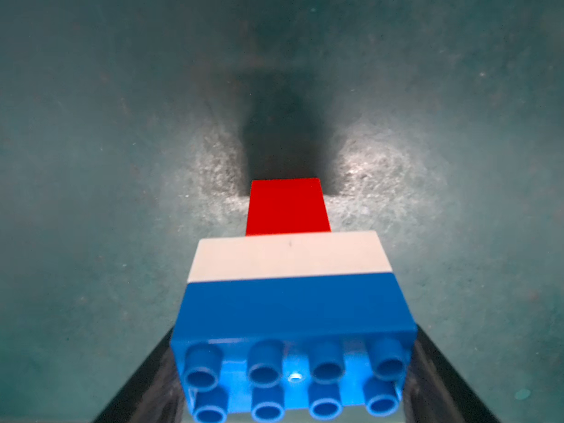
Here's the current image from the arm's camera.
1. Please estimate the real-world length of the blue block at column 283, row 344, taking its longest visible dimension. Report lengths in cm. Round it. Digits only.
6
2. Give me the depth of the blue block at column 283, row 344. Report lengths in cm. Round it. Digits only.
8
